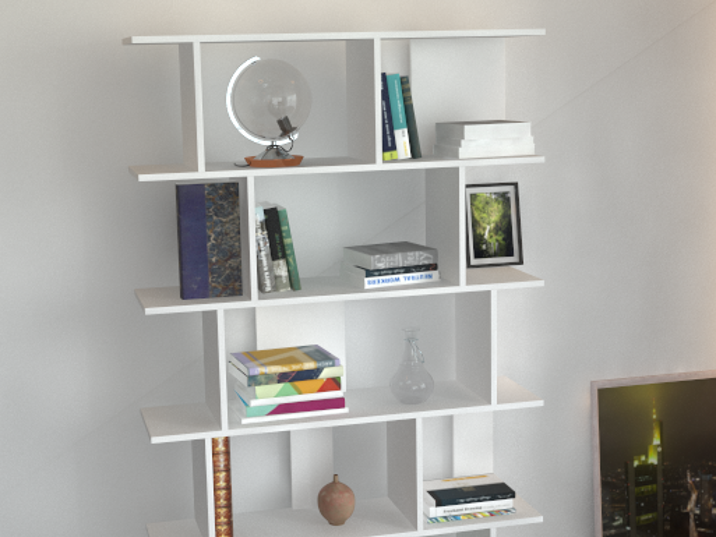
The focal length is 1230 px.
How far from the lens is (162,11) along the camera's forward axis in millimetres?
3476

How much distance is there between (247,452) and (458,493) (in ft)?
2.12

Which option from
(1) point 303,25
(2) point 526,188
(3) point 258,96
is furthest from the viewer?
(2) point 526,188

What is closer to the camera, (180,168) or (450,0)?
(180,168)

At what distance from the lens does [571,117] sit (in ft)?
12.7

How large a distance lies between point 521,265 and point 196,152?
117cm

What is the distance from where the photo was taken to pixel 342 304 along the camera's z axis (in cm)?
372

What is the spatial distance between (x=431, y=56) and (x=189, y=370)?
1.18m

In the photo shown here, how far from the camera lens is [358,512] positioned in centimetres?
375

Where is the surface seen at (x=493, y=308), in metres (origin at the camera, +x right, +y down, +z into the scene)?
(0.39, 0.12, 3.55)

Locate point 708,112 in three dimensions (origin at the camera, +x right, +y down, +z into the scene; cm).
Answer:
(112, -50, 398)

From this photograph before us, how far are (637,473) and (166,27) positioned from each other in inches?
82.0

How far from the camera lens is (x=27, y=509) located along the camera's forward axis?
3.60 m

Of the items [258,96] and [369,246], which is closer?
[258,96]

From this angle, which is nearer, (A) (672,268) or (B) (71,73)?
(B) (71,73)

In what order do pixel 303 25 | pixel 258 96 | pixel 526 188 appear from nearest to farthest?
pixel 258 96
pixel 303 25
pixel 526 188

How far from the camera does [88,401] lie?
3593 millimetres

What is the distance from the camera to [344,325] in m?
3.73

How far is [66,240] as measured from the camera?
350 centimetres

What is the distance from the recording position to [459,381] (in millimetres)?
3846

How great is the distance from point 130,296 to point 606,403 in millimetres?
1582

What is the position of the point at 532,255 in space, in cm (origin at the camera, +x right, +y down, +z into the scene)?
(55, -4, 390)

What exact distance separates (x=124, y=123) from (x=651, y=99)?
1.65 meters
